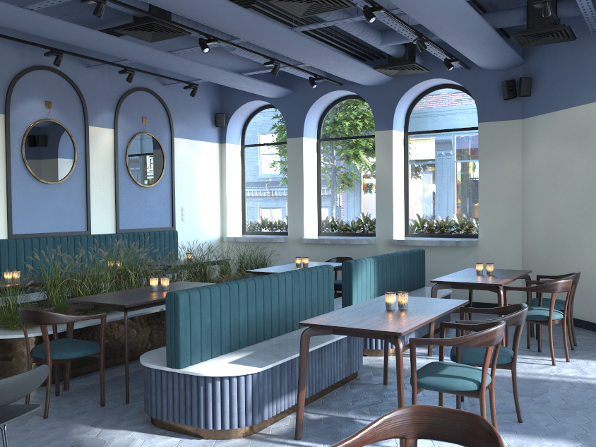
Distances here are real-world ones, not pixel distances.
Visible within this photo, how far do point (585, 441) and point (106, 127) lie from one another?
7348 millimetres

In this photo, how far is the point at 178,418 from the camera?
13.4 ft

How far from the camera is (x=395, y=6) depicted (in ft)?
24.9

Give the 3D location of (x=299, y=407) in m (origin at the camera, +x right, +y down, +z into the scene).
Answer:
(0.01, 1.18, 4.00)

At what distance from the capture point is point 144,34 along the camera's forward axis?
6.97 metres

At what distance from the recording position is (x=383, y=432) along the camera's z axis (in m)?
2.16

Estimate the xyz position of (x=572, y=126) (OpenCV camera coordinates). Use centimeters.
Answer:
(336, -119, 778)

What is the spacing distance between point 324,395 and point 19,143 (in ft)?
17.1

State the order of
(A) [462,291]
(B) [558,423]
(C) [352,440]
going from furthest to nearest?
1. (A) [462,291]
2. (B) [558,423]
3. (C) [352,440]

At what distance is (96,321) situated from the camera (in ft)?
18.6

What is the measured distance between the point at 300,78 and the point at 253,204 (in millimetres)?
2527

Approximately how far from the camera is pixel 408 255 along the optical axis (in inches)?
300

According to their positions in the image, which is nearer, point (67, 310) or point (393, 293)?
point (393, 293)

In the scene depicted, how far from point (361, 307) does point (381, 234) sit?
211 inches

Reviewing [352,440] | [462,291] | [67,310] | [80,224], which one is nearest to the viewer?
[352,440]

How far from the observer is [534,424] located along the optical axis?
14.1 ft

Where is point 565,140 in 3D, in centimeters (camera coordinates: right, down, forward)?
(333, -103, 789)

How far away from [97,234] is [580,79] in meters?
6.65

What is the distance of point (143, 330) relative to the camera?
622 centimetres

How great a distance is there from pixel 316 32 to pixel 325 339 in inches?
187

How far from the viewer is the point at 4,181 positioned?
7.59 m

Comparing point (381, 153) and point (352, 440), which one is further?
point (381, 153)
